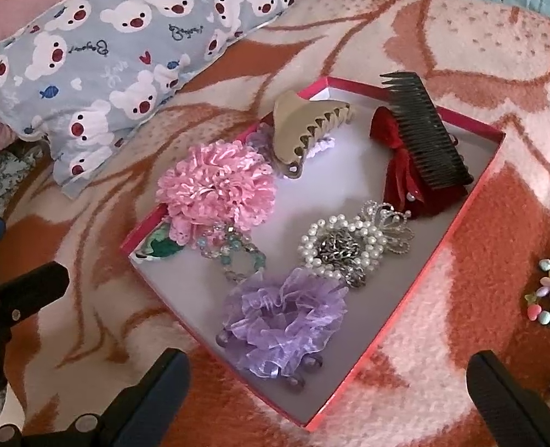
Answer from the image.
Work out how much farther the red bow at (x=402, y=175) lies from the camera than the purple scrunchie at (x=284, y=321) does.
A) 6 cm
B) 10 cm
A) 6 cm
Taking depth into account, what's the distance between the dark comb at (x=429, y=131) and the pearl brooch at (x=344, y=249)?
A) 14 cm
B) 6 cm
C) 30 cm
A) 14 cm
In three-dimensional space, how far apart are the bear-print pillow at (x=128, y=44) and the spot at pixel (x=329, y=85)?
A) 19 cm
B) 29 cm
B) 29 cm
